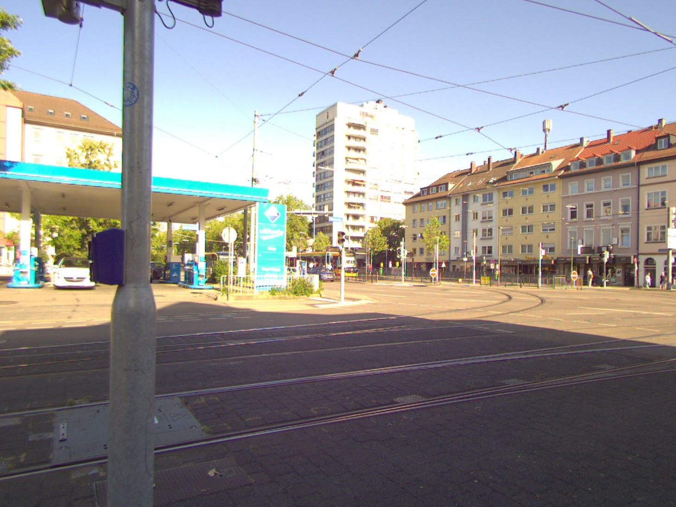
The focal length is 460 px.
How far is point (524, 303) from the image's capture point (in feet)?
55.6

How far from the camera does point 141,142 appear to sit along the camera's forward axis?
1802 mm

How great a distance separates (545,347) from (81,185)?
843 inches

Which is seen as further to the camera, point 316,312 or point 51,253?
point 51,253

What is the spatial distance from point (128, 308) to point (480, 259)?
6842cm

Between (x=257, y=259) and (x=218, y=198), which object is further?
(x=218, y=198)

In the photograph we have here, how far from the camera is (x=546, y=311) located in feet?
45.3

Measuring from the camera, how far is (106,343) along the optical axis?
757cm

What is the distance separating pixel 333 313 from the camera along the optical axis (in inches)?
503

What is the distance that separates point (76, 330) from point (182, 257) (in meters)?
18.9

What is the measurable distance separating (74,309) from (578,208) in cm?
6291

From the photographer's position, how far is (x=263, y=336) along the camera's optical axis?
842 cm

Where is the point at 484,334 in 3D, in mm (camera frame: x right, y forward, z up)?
(2934, 9141, -1555)

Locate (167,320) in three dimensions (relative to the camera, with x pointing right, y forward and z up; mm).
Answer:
(-4216, 11228, -1594)

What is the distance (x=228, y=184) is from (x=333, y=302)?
931cm

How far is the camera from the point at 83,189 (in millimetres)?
22755

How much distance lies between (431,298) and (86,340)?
1484 cm

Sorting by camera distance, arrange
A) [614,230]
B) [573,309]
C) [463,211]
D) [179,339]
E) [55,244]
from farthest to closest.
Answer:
[463,211] → [614,230] → [55,244] → [573,309] → [179,339]

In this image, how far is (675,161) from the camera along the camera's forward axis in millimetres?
51943

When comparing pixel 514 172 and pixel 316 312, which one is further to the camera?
pixel 514 172

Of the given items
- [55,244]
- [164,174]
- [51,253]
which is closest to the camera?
[164,174]

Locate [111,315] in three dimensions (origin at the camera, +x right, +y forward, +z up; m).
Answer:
(-6.43, 12.87, -1.68)

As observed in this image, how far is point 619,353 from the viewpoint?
7482mm
